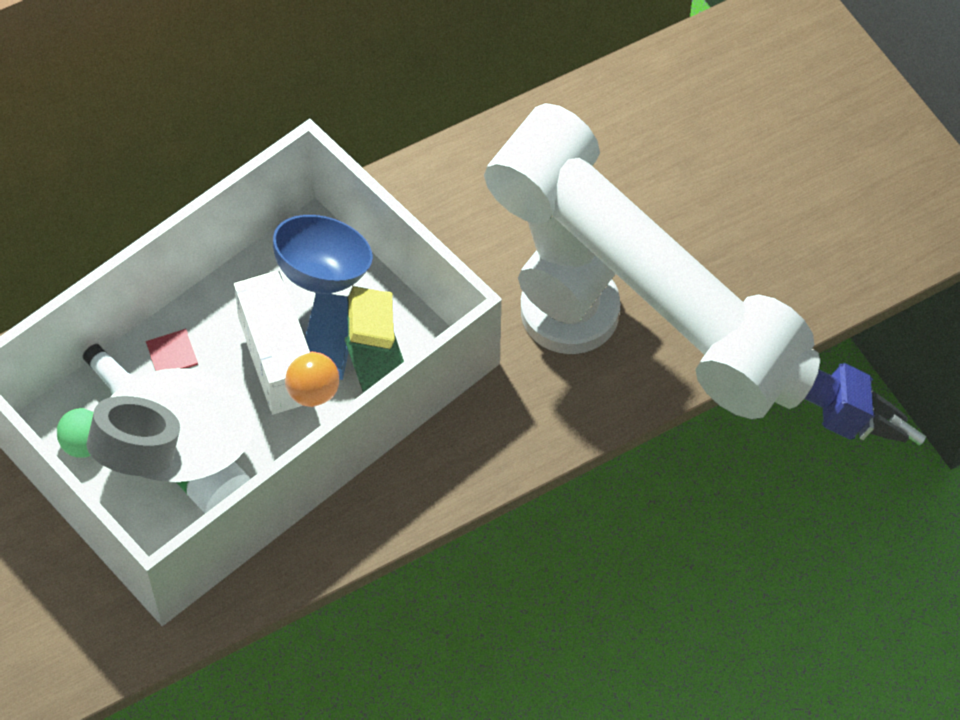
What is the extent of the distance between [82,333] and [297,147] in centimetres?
39.7

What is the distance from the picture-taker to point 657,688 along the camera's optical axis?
3.80m

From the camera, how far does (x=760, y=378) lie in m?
2.90

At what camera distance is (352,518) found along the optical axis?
10.368 feet

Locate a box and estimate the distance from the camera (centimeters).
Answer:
[329, 329], 327.3 centimeters

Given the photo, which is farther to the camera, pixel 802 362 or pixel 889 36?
pixel 889 36

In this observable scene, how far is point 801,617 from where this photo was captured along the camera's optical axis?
3867mm

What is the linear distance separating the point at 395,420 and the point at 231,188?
0.40 meters

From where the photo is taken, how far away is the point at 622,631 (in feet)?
12.64

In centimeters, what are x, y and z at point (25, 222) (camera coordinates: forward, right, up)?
(365.8, -71.0, 21.5)

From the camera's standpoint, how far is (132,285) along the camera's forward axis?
10.587 feet

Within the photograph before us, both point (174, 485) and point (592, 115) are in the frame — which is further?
point (592, 115)

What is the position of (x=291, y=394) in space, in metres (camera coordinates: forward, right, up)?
(3.080, -0.248, -0.045)

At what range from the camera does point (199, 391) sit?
3.17 meters

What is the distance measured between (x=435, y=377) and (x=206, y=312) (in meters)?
0.38

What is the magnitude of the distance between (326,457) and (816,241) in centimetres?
81.1

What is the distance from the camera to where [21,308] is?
3835 millimetres

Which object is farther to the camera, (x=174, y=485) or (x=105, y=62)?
(x=105, y=62)
